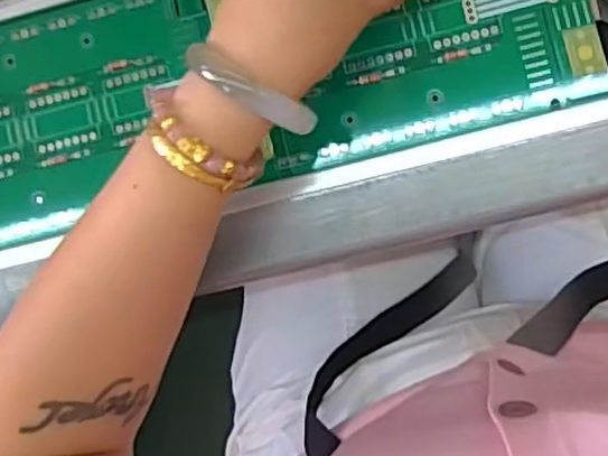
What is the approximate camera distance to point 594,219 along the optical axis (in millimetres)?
504

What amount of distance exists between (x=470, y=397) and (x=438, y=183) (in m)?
0.10

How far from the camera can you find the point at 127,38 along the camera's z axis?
41.0 centimetres

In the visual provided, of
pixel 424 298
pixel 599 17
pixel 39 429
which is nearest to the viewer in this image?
pixel 39 429

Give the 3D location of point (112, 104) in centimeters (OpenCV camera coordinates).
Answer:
(-10.5, -7.0, 41.3)

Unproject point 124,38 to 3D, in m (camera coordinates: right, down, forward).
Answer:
(-0.099, -0.106, 0.410)

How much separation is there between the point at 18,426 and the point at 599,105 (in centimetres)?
30.9

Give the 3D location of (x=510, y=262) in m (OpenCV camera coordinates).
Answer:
(0.154, 0.025, 0.548)

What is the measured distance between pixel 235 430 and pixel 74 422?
0.895 ft

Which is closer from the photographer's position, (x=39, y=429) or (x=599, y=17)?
(x=39, y=429)

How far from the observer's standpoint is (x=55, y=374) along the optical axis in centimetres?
33.6

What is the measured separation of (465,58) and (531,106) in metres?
0.04

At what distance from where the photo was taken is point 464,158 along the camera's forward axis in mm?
371

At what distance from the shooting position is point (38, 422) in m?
0.34

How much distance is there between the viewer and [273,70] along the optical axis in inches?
11.77

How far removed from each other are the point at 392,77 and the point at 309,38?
9.6cm

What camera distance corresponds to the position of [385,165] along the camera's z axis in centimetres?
38.5

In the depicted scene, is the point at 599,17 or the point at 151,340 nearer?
the point at 151,340

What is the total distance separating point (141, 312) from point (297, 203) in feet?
0.32

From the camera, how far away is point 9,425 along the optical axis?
1.107ft

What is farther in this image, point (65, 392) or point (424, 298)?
point (424, 298)

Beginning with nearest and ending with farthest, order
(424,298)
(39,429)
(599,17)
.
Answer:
(39,429), (599,17), (424,298)

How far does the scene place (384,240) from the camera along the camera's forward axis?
37.8 cm
